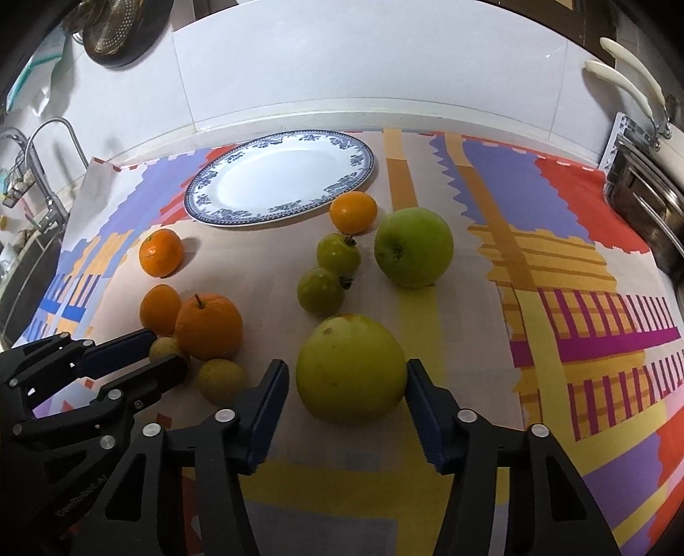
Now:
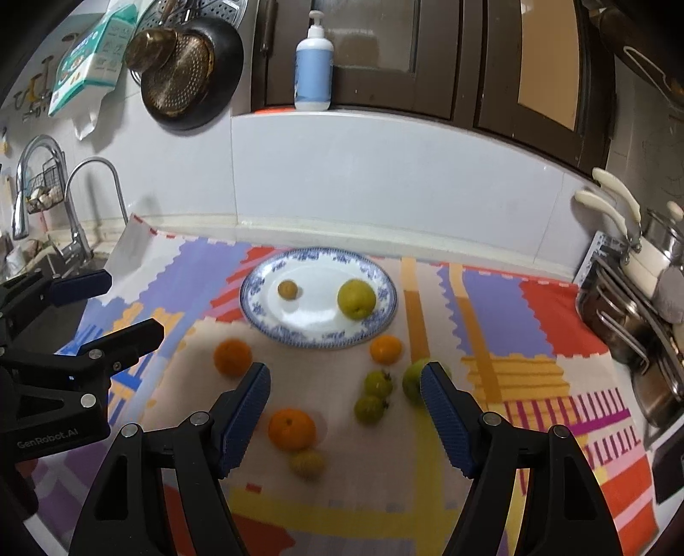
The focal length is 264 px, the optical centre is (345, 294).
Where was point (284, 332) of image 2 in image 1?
[225, 213]
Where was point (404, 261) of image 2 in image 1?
[387, 132]
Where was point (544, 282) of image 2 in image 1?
[564, 163]
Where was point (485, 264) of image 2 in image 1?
[490, 136]
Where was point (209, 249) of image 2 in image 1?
[169, 165]
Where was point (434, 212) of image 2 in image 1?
[415, 75]
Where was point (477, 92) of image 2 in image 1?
out of view
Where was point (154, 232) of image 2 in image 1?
[118, 169]
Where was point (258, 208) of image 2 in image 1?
[213, 109]
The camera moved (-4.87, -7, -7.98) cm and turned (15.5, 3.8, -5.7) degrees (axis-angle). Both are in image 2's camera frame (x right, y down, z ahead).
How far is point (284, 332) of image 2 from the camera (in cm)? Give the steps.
In image 1: (225, 213)
Lens distortion: too large to triangulate
Depth by eye ≈ 30.3 cm
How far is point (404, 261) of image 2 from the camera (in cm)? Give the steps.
In image 1: (387, 132)
Lens distortion: too large to triangulate
Depth by eye ≈ 44.6 cm
